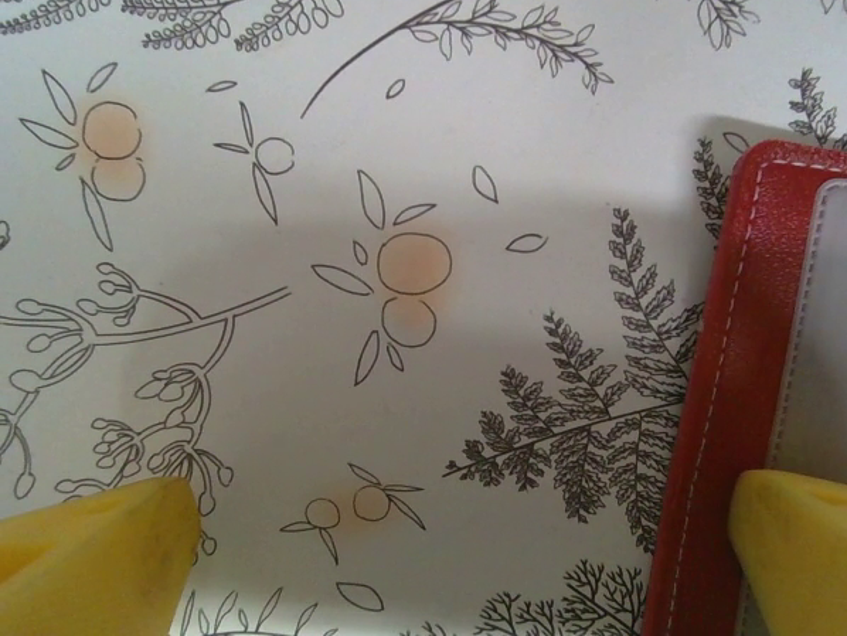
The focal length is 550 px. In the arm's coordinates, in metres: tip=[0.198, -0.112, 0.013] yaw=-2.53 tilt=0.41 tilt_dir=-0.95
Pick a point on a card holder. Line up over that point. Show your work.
Card holder: at (798, 384)
Where the gripper would land: (468, 490)
Gap right in the image ≈ 0.055 m
Gap up in the image ≈ 0.020 m
Image right, in the arm's axes = (cos(yaw), sin(yaw)) = (cos(-2.53), sin(-2.53)) = (-0.819, -0.574)
Image up, in the arm's axes = (-sin(yaw), cos(yaw)) = (0.574, -0.819)
Move = gap right × image right + gap up × image up = 0.055 × (-0.819, -0.574) + 0.020 × (0.574, -0.819) = (-0.034, -0.048) m
New position = tip + move = (0.198, -0.112) + (-0.034, -0.048) = (0.164, -0.160) m
Length of the move = √((-0.034)² + (-0.048)²) = 0.059 m
Lined up before the move (within 0.02 m)? 0.059 ≥ 0.02, so no
